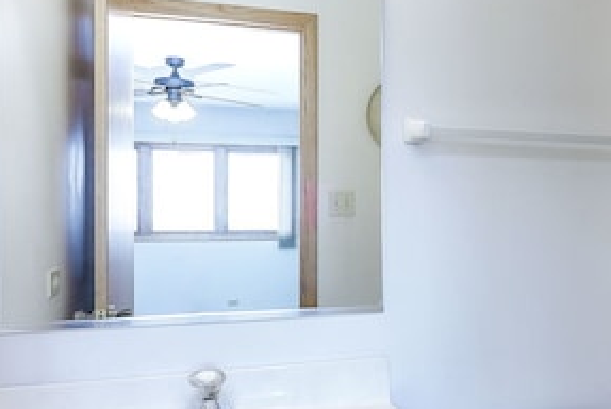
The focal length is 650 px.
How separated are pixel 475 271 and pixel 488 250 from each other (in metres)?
0.06

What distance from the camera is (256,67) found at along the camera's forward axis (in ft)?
4.92

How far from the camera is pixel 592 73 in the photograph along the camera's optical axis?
159 cm

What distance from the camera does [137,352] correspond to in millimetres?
1383

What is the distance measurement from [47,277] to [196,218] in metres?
0.30

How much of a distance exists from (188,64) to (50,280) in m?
0.52

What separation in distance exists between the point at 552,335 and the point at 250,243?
2.53ft

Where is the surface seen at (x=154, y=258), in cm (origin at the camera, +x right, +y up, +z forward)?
(-30, -12, 142)

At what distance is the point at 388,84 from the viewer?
1.51 meters

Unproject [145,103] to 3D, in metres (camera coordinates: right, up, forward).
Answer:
(-0.31, 0.20, 1.46)

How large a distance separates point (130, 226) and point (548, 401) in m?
1.05

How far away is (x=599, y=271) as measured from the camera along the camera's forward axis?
1556 mm

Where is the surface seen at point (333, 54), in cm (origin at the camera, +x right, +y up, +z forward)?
(7, 33, 151)

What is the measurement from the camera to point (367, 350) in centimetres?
145

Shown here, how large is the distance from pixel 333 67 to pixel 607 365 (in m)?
1.02

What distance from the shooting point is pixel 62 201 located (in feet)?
4.63

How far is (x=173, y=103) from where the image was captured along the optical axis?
4.81ft

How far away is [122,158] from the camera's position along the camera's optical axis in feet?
4.74
